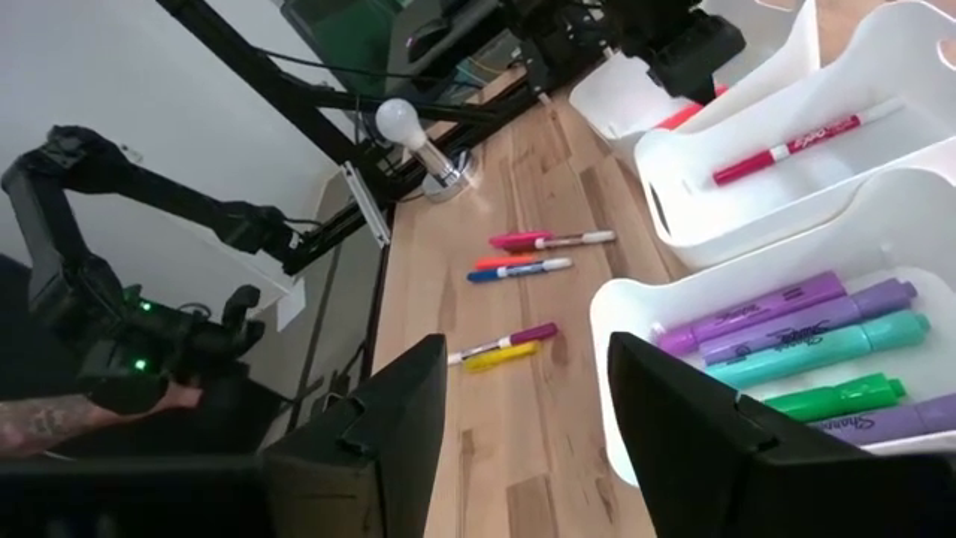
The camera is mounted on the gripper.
**Question:** If the gripper always grabs whichever remaining object is closest to the camera, would it grab the orange marker at [513, 260] earlier than the purple marker at [885, 298]?
**Answer:** No

**Question:** For a person facing the camera, which one is on their right, the orange marker at [513, 260] or the purple marker at [885, 298]?
**Answer:** The orange marker

**Question:** To put the purple marker at [885, 298] at the image centre by turning the camera, should the camera turn right or left?
**Answer:** Right

**Question:** Reading the picture downward from its upper edge, which comes last, the red marker at [771, 156] or the orange marker at [513, 260]?
**Answer:** The orange marker

**Question:** If a box is put right beside the red marker at [771, 156] on its left-hand side in the picture, is it horizontally closer to the orange marker at [513, 260] than the red marker at [771, 156] is?
**Answer:** Yes

**Question:** Could a small leftward step, from the camera's view, help line the gripper up with the red marker at [771, 156]?
**Answer:** No

